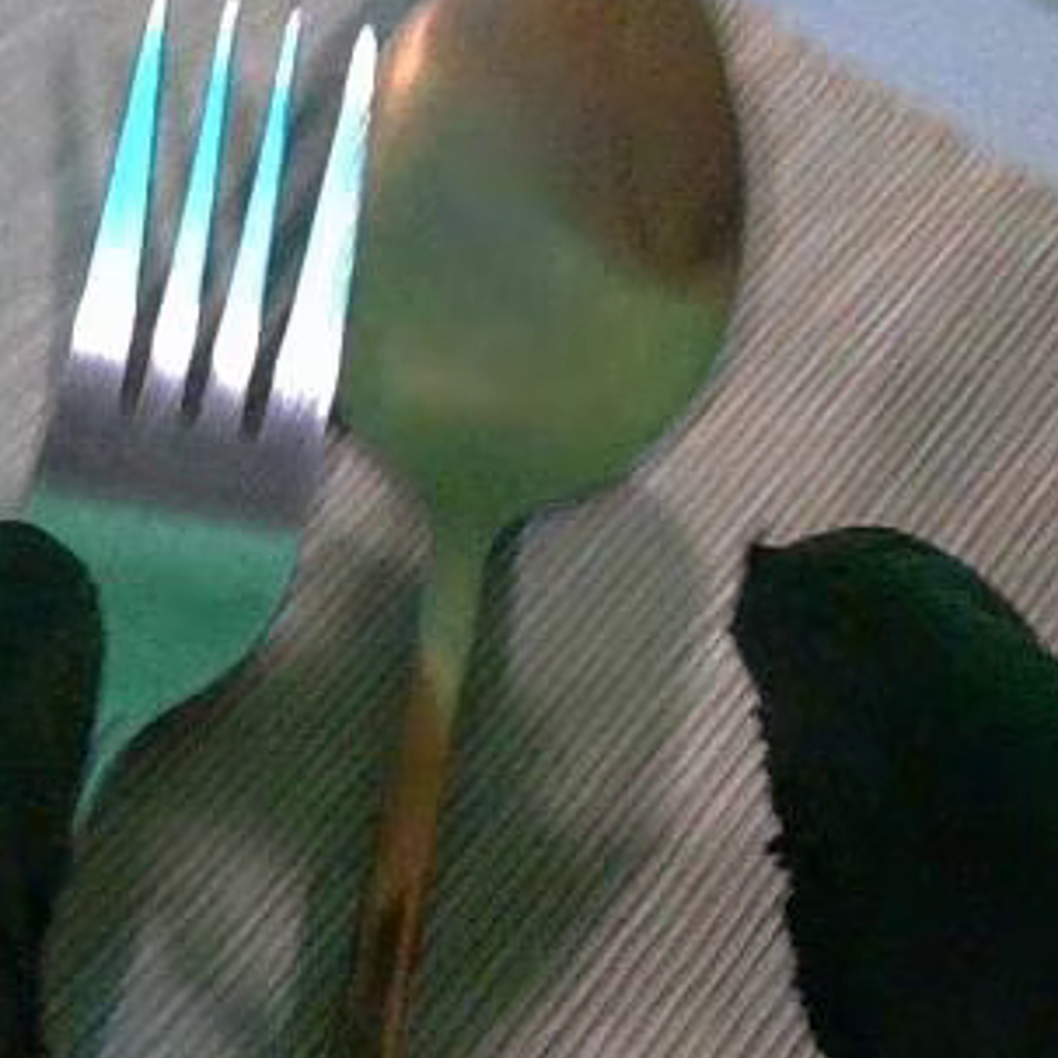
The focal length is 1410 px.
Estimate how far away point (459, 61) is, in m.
0.139
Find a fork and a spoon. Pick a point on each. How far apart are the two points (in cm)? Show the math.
Fork: pixel (179, 469), depth ≈ 12.4 cm
Spoon: pixel (553, 200), depth ≈ 13.3 cm
Offset in the image plane ≈ 4.3 cm
Depth offset = 13.3 − 12.4 = 0.9 cm
Total distance = √(offset in the image plane² + depth offset²) = √(4.3² + 0.9²) = 4.4 cm
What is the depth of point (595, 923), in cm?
11.2
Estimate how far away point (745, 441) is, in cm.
13.3
